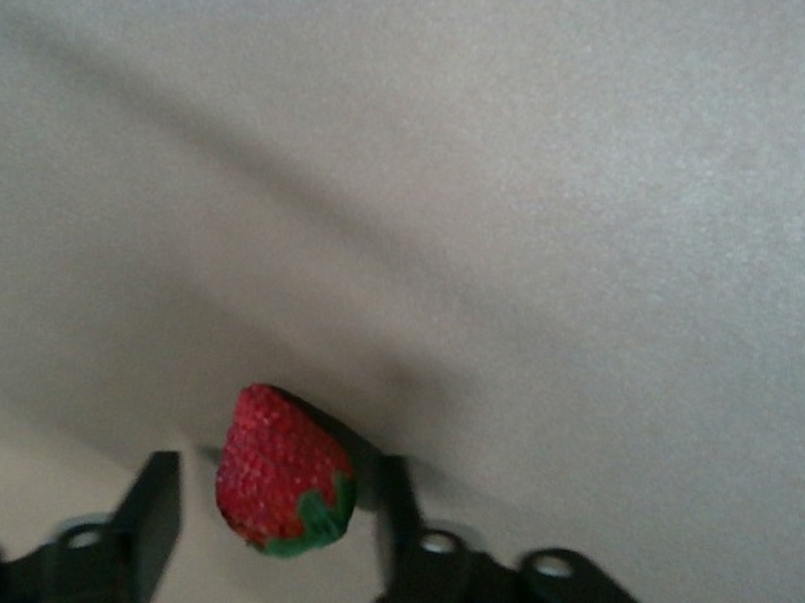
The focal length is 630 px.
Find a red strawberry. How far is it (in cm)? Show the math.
Pixel: (284, 492)
Edge pixels: (266, 551), (306, 417)
Apparent span = sqrt((306 - 266)**2 + (551 - 417)**2) = 140 px
Physical span ~ 3.0 cm
Distance from the camera = focal length * physical span / apparent span = 630 * 3.0 / 140 = 13.5 cm
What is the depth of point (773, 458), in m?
0.137
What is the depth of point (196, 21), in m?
0.129
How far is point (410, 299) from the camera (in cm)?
13.9
